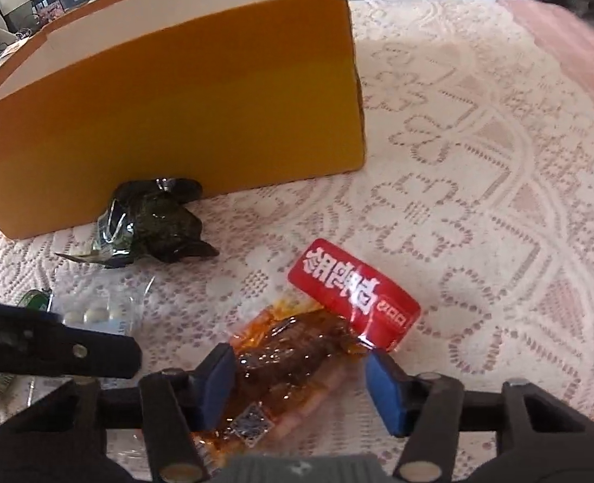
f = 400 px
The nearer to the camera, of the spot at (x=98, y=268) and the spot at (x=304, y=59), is the spot at (x=304, y=59).
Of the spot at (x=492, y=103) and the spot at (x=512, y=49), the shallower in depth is the spot at (x=492, y=103).
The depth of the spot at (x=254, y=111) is 21.5 centimeters.
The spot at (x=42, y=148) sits 21.7 centimeters from the camera.
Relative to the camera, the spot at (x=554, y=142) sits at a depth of 25.0 centimeters.
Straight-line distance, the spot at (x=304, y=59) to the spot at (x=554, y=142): 19.6 centimeters.
